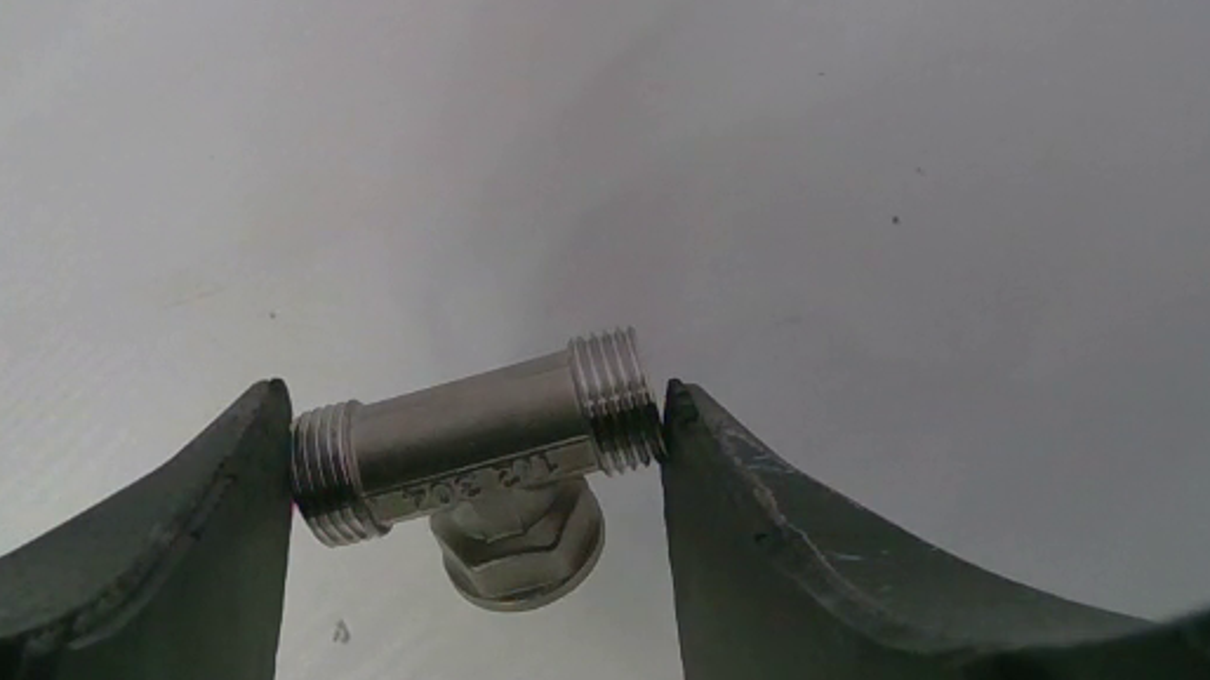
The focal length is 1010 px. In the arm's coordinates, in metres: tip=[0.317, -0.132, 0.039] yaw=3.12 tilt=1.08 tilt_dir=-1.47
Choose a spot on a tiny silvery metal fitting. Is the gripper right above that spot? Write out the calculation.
Tiny silvery metal fitting: pixel (476, 450)
Going straight down, the gripper lands at: (481, 411)
Error right in the picture: about 0.002 m
Error up in the picture: about -0.006 m
Picture right, in the arm's axes = (cos(yaw), sin(yaw)) = (cos(3.12), sin(3.12)) = (-1.000, 0.022)
Picture up, in the arm's axes = (-sin(yaw), cos(yaw)) = (-0.022, -1.000)
Move = error right * picture right + error up * picture up = 0.002 * (-1.000, 0.022) + (-0.006) * (-0.022, -1.000) = (-0.002, 0.006) m
New position = tip + move = (0.317, -0.132) + (-0.002, 0.006) = (0.315, -0.126) m
Distance to move = sqrt((-0.002)^2 + 0.006^2) = 0.006 m
Lined up (within 0.02 m)? 0.006 < 0.02, so yes
